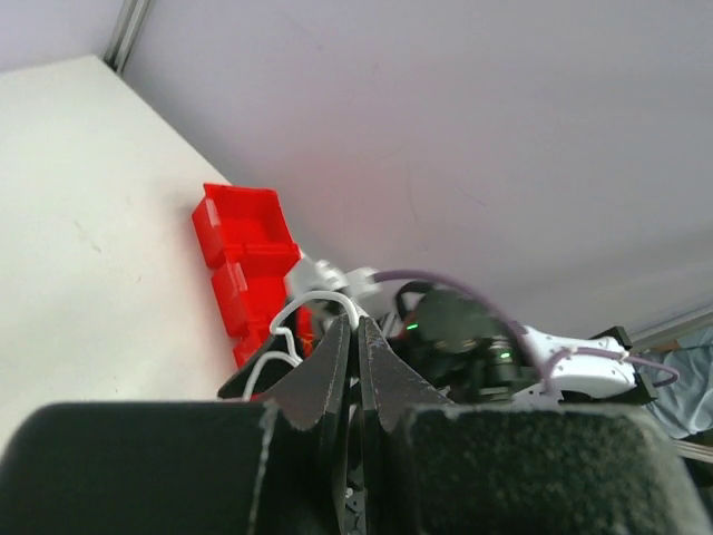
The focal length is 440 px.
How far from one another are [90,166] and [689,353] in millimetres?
1942

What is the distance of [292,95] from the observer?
754 mm

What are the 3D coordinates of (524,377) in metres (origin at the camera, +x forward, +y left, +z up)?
(0.406, -0.154, -0.096)

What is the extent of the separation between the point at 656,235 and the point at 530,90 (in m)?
0.308

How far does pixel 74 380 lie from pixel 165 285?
17.9cm

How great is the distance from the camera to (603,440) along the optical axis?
0.031m

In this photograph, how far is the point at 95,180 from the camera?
2.124ft

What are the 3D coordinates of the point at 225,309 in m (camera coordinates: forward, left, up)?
(0.662, 0.203, -0.052)

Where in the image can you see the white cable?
(318, 294)

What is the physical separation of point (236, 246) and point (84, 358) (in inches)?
9.70

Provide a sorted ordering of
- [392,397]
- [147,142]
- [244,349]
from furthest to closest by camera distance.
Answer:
[147,142] → [244,349] → [392,397]

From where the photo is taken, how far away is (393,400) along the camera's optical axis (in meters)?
0.077

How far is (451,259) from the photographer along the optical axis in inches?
32.82

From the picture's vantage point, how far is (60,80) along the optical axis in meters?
0.693

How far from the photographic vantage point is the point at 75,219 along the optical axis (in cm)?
59.8

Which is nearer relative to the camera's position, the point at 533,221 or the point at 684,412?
the point at 533,221

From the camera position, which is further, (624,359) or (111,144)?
(111,144)

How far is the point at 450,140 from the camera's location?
0.710 metres
